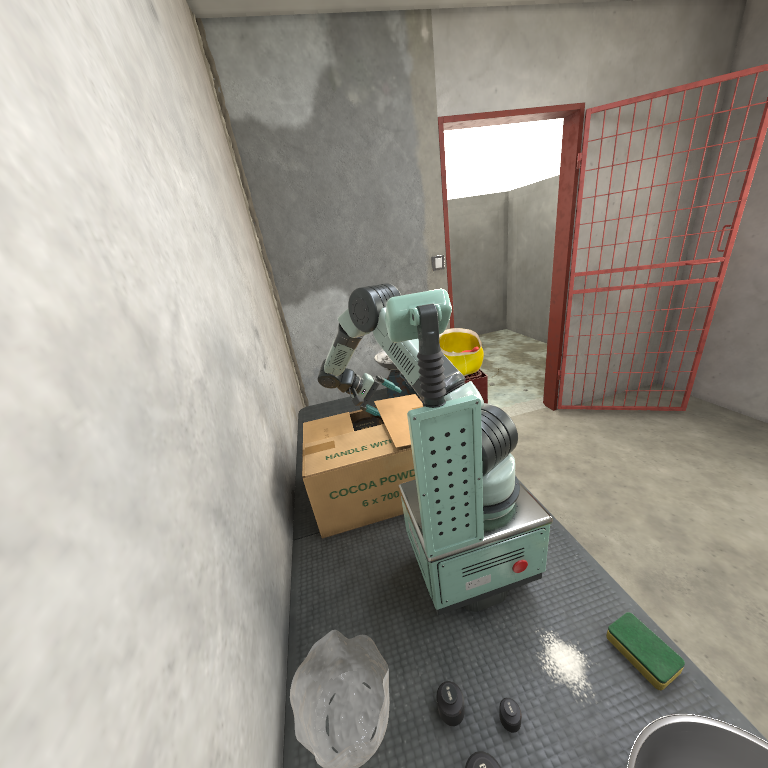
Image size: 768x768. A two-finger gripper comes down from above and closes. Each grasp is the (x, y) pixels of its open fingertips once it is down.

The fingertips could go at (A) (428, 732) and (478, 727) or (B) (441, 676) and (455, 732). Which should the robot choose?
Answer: B

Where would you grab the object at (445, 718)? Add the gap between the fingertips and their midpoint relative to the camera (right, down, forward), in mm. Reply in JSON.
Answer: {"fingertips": [[431, 703], [469, 702]], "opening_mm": 66, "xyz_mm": [117, 556, 542]}

